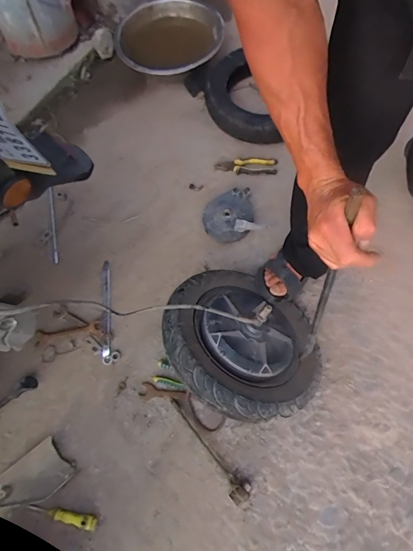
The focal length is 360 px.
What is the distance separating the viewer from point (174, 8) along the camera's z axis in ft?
4.554

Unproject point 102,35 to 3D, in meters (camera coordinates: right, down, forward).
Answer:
(-0.414, -0.959, 1.458)

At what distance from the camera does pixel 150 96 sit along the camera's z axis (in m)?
1.372

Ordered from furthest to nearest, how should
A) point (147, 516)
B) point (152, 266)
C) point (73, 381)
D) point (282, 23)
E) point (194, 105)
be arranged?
point (194, 105), point (152, 266), point (73, 381), point (147, 516), point (282, 23)

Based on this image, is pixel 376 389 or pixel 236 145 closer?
pixel 376 389

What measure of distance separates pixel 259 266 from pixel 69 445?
70.1 cm

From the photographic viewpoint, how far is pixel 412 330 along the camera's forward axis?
0.955 meters

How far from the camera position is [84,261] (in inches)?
42.97

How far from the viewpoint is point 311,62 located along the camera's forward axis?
41.0 cm

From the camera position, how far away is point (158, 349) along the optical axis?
38.39 inches

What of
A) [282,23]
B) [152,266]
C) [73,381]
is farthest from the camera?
[152,266]

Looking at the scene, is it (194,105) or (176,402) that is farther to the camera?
(194,105)

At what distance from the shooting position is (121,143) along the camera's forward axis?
51.08 inches

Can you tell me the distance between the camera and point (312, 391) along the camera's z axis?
0.800 meters

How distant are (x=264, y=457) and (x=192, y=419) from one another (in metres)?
0.198

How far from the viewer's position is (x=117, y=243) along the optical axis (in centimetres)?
112.3

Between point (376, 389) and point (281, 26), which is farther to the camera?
point (376, 389)

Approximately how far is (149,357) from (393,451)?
647mm

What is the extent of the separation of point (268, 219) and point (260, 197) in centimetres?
7.8

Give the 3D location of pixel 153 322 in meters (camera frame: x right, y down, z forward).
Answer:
(-0.144, 0.128, 0.984)

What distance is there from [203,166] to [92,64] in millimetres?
713

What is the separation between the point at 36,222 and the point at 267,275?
0.781 m

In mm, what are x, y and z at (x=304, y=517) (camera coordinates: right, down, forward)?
(228, 559, 844)
